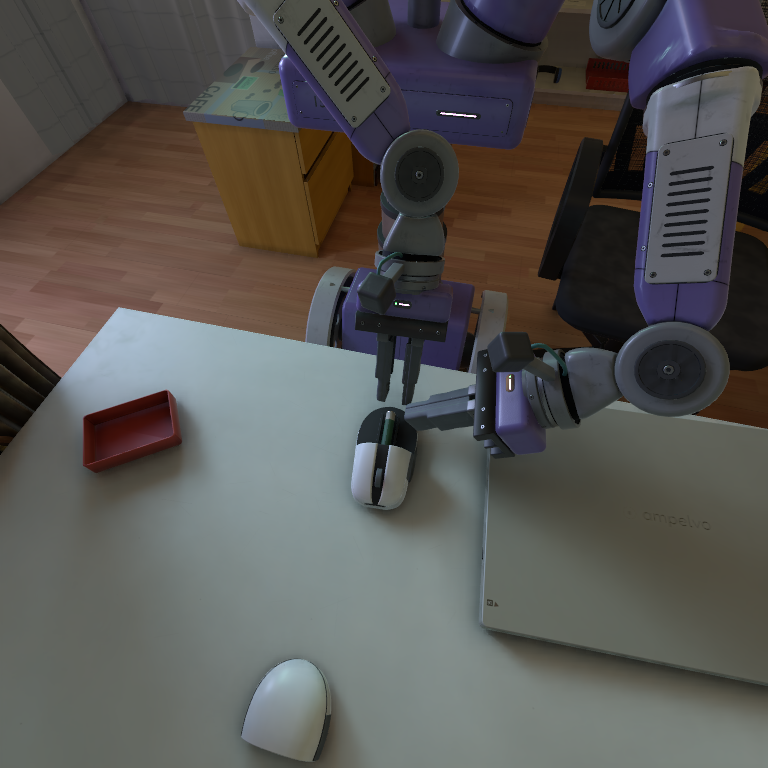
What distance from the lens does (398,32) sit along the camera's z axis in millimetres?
664

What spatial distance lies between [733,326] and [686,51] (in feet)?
2.881

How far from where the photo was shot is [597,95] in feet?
7.795

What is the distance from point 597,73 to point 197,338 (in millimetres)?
3020

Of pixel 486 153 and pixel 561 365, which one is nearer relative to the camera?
pixel 561 365

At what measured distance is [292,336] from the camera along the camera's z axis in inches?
61.41

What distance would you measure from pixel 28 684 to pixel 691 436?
69.9 centimetres

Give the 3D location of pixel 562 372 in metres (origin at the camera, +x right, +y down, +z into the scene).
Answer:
(0.146, -0.009, 0.344)

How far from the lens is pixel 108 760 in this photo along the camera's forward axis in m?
0.344

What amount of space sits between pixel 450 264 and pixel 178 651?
1.625 m

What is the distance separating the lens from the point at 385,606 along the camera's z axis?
40.1cm

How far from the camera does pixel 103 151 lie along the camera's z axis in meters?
2.314

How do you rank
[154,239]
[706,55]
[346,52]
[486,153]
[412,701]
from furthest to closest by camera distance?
[486,153], [154,239], [412,701], [346,52], [706,55]

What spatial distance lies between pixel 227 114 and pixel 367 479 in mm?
1427

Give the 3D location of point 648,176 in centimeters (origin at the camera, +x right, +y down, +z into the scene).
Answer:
(19.2, -15.0, 30.4)

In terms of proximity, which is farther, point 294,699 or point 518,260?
point 518,260

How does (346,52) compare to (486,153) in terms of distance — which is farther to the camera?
(486,153)

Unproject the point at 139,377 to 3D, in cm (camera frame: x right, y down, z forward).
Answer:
(-32.2, -0.9, 55.4)

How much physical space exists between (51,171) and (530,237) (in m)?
2.470

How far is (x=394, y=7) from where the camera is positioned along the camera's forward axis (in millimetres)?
726

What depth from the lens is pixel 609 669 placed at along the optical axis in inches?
14.56

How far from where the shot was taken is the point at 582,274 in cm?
103.7

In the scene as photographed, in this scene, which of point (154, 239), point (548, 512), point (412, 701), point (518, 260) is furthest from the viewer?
point (154, 239)
